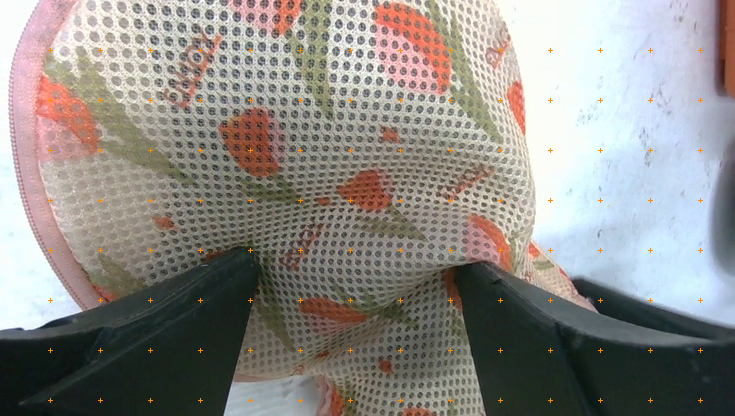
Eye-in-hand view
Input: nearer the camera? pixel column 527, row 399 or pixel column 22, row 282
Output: pixel column 527, row 399
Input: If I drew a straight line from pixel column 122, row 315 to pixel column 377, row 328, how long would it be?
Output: 8.3 cm
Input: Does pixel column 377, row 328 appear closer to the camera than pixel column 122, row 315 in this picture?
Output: no
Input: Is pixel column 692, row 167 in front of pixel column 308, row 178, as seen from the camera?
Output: no
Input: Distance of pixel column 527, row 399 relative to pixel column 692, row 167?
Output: 30.9 cm
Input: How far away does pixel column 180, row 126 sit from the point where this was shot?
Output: 10.5 cm
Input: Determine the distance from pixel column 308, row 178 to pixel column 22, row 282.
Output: 10.3 cm
